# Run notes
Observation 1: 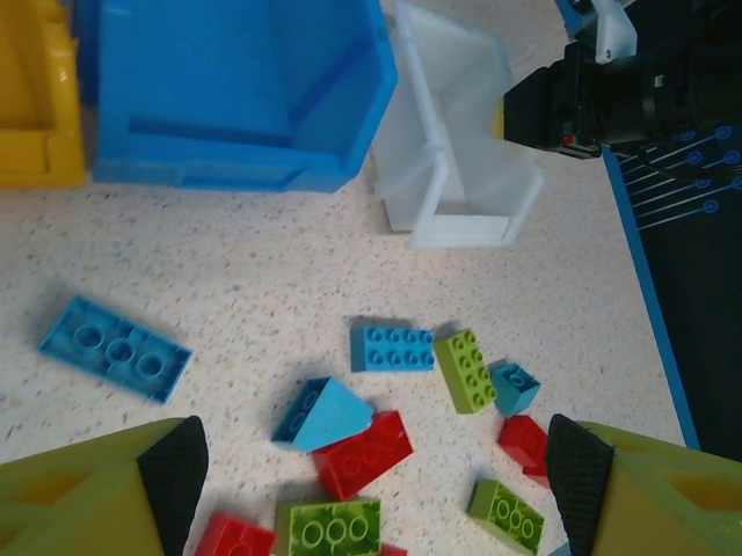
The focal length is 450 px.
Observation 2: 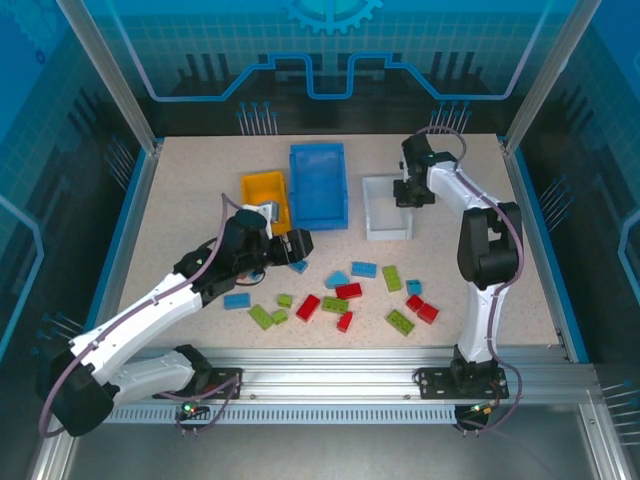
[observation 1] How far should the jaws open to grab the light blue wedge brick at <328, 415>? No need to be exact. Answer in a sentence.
The true width of the light blue wedge brick at <328, 415> is 44 mm.
